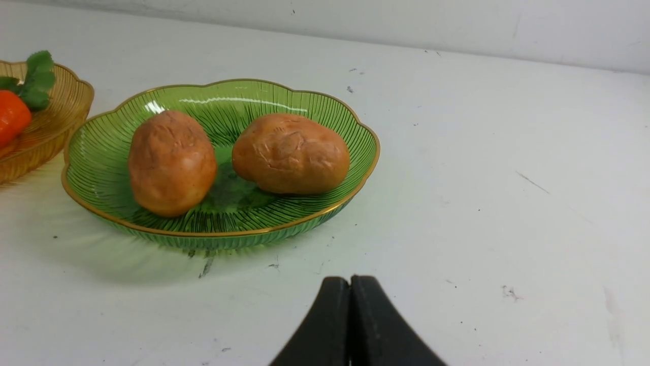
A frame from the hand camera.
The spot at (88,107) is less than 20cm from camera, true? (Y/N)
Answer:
N.
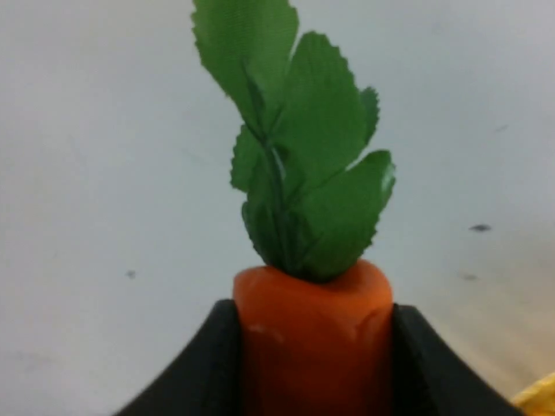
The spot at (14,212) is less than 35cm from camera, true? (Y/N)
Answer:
Y.
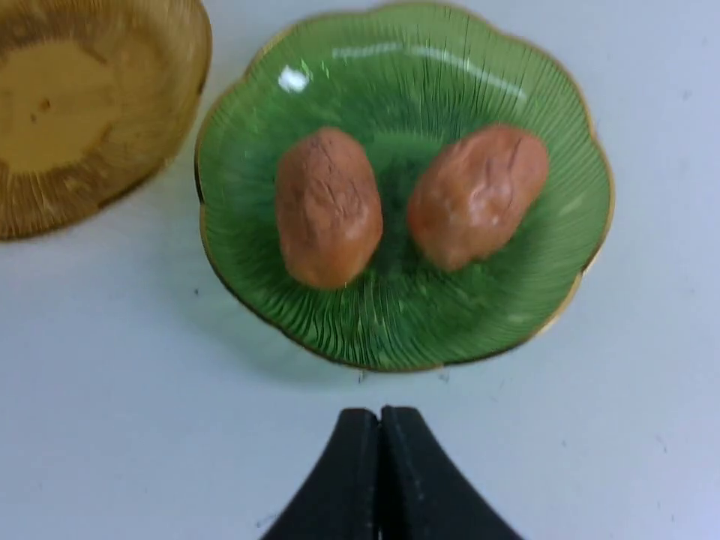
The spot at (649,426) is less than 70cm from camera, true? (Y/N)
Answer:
Y.
